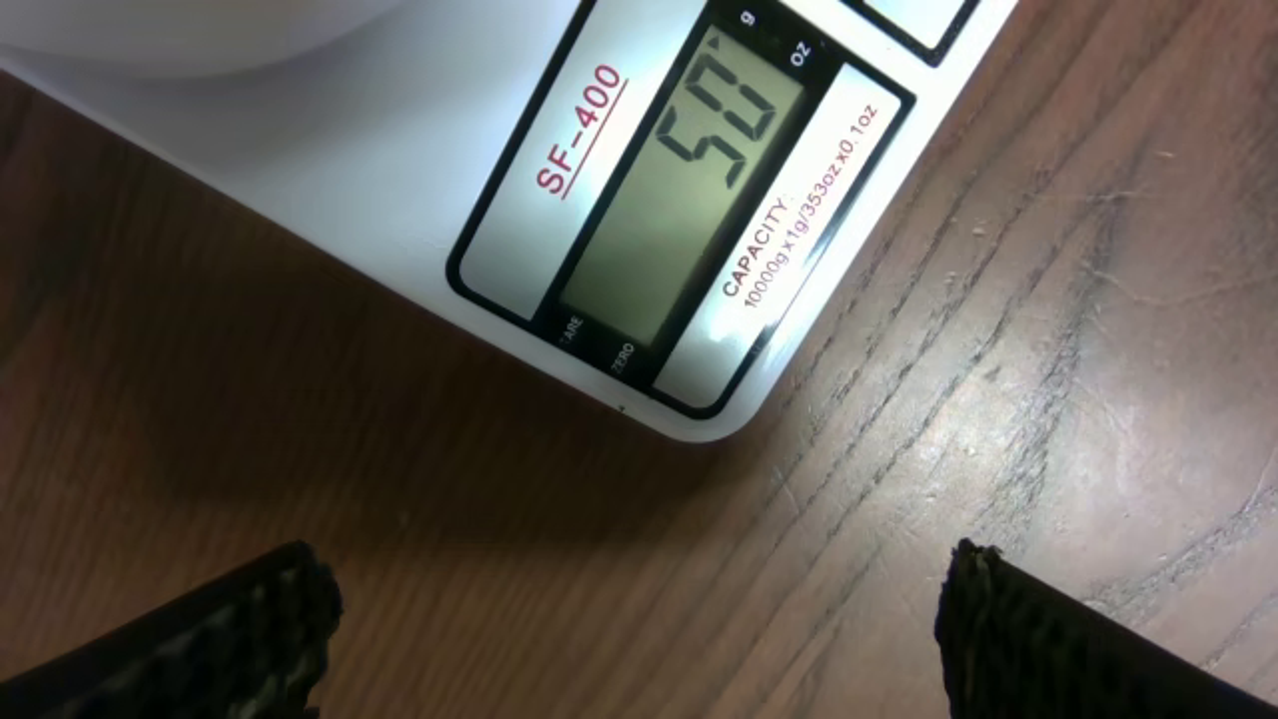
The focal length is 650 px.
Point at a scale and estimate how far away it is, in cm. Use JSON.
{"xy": [606, 170], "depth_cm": 11.2}
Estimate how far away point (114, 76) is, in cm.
10.1
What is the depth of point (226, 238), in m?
0.136
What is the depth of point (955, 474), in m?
0.142
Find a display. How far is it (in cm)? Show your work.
Pixel: (725, 112)
Edge pixels: (611, 325), (761, 58)
Size in the image = √((761 - 611)² + (325 - 58)²) = 306 px
True size ≈ 5.2 cm
Distance from the camera = focal length × true size / size in the image = 650 × 5.2 / 306 = 11.0 cm
